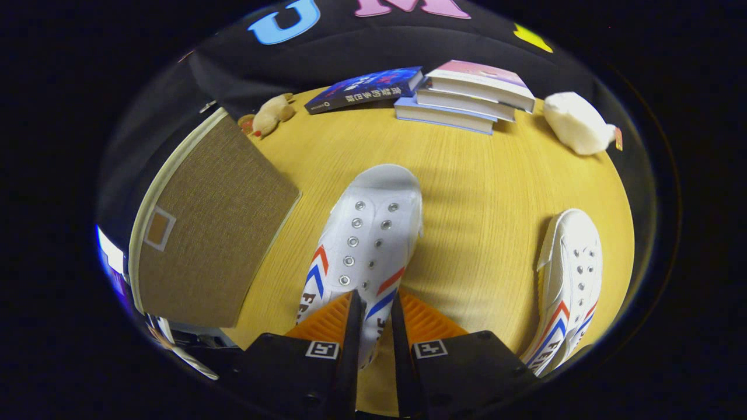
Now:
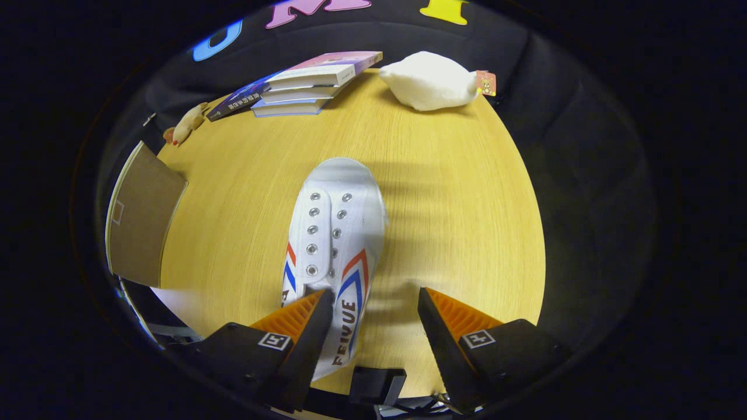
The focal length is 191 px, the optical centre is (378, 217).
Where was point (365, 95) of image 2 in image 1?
[523, 124]
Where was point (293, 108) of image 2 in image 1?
[463, 120]
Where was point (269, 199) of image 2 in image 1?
[493, 244]
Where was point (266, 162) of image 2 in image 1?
[465, 188]
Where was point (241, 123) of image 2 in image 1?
[375, 123]
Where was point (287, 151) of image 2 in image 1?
[489, 179]
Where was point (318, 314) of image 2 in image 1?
on the gripper
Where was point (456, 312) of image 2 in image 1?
on the gripper
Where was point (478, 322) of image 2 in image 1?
on the gripper
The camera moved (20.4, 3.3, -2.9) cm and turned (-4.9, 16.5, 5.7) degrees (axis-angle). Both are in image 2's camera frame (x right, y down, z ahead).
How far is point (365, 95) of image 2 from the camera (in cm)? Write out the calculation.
Same point in image 1: (523, 124)
Lens distortion: too large to triangulate
Estimated depth ≈ 31.9 cm
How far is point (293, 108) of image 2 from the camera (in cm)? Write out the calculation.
Same point in image 1: (463, 120)
Lens distortion: too large to triangulate
Estimated depth ≈ 28.0 cm
